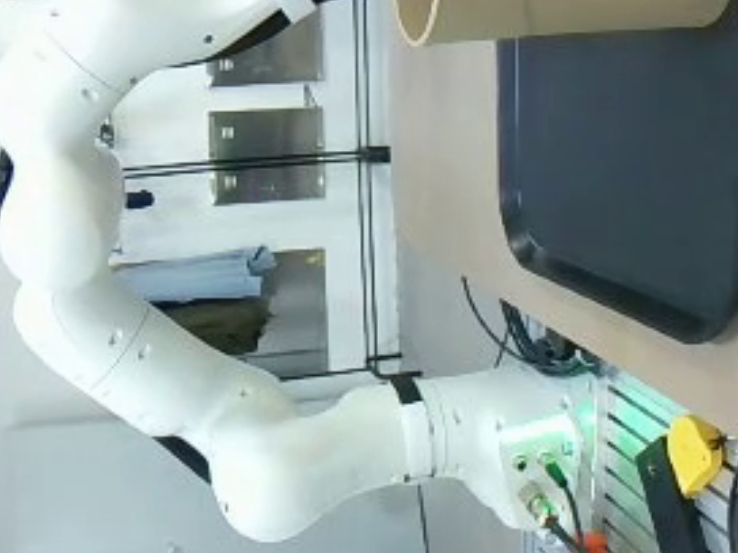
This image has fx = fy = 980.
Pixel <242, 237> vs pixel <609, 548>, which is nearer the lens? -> pixel <609, 548>
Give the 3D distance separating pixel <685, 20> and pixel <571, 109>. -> 18.9 cm
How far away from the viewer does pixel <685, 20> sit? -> 47.0 cm
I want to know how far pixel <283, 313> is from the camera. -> 439.9 cm
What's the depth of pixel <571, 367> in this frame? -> 99.9 cm
